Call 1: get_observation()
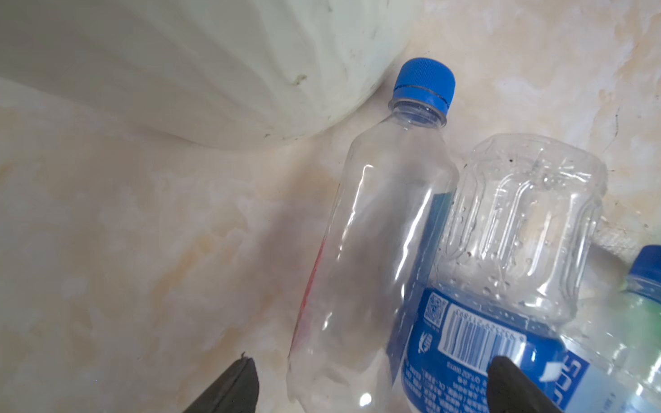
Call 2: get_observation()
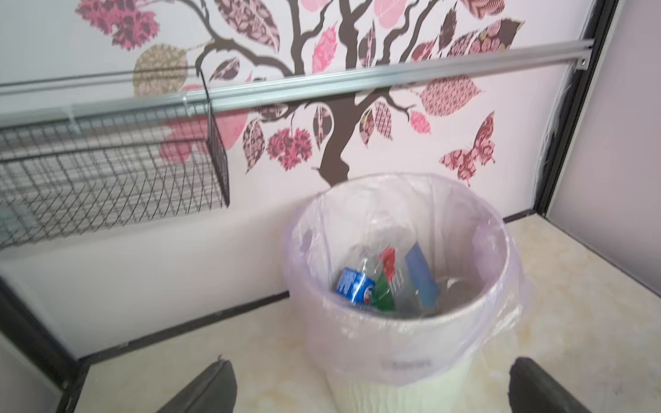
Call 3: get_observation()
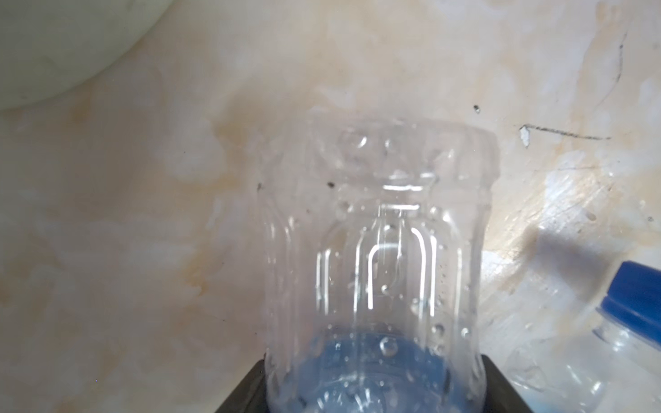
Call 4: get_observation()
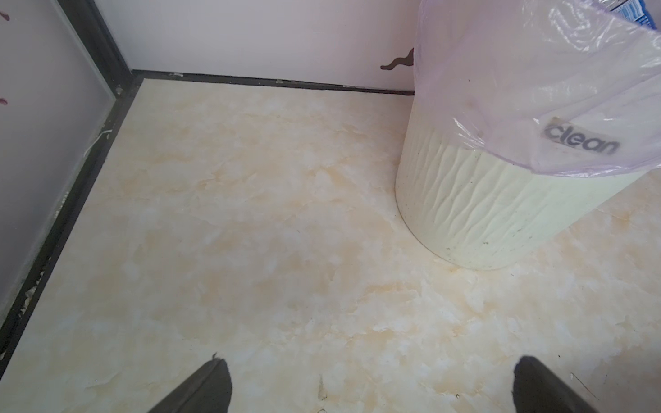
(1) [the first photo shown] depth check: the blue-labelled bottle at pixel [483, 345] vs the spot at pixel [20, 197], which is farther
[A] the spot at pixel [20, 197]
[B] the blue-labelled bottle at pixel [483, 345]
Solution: A
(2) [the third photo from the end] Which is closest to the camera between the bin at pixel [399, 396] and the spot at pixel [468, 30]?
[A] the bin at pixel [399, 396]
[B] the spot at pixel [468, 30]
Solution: A
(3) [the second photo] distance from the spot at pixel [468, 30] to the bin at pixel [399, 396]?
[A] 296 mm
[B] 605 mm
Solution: B
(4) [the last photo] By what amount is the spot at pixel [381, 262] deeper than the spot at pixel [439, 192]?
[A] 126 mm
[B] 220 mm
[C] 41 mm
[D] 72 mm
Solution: D
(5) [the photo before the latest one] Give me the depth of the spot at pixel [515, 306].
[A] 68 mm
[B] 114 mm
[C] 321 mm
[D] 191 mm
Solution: B
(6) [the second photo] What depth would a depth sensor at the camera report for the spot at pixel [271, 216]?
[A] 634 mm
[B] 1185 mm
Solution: A
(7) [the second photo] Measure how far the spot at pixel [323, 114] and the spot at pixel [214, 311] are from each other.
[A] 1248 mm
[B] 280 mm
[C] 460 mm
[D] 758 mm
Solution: C
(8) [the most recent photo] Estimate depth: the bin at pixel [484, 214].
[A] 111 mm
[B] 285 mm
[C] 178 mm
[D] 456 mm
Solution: B
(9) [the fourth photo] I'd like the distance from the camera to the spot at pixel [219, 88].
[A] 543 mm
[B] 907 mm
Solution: A
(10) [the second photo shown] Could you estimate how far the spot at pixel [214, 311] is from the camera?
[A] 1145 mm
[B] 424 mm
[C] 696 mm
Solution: C
